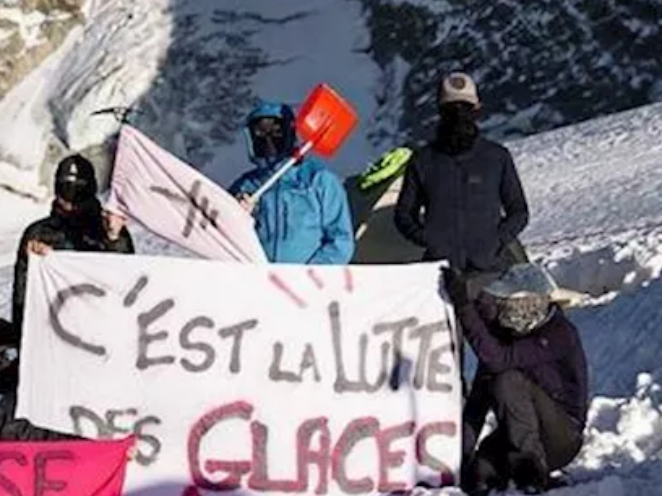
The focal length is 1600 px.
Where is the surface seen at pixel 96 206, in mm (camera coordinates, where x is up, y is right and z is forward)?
(211, -1189, 8067)

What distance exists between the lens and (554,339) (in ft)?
23.7

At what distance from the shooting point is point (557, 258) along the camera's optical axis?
14.6 m

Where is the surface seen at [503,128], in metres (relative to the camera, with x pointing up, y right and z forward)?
(3.45, 4.89, 47.28)

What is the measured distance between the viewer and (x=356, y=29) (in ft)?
175

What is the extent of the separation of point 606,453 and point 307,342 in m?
1.52

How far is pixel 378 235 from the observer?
1345cm

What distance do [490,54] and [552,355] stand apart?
43.2 meters

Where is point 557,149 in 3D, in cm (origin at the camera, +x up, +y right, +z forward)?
(146, 331, 2450)

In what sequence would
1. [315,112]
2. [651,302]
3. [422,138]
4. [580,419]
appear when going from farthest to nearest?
1. [422,138]
2. [651,302]
3. [315,112]
4. [580,419]

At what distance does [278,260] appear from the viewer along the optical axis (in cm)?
834

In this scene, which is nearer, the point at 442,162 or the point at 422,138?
the point at 442,162

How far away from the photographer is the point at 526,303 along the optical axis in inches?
279

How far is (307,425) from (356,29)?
46403mm

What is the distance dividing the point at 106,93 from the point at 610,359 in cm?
3844

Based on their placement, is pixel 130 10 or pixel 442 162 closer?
pixel 442 162

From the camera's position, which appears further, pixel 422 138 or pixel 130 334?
pixel 422 138

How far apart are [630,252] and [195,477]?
7.12m

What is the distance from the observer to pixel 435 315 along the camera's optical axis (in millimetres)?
7692

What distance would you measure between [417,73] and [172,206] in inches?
1655

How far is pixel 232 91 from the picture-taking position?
50590mm

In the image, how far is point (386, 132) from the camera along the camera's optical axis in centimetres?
4911

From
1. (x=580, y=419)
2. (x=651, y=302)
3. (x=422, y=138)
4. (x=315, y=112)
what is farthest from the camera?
(x=422, y=138)
